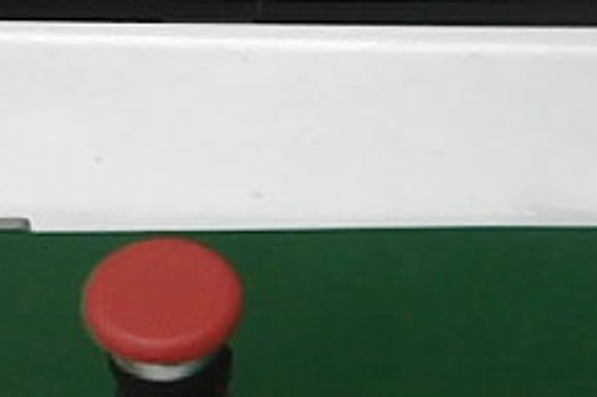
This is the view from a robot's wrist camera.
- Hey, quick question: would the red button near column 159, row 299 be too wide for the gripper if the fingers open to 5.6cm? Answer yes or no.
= no
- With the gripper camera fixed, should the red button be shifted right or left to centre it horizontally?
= right
